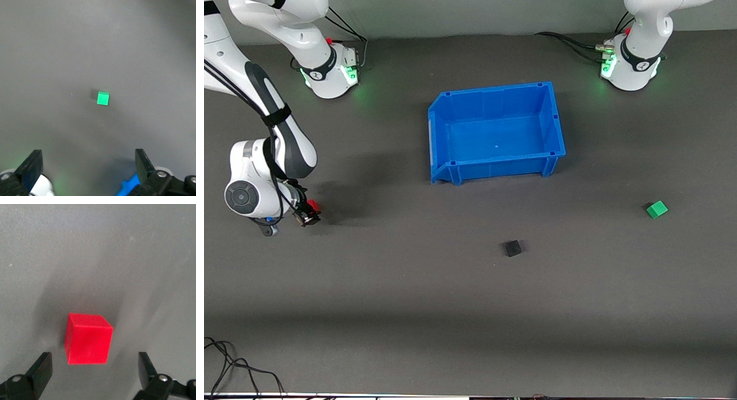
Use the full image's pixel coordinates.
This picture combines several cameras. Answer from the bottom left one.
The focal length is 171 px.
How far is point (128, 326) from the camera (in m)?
0.182
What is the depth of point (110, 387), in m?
0.189
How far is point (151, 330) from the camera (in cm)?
19.2
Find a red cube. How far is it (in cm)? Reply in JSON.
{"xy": [89, 339], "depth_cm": 13.1}
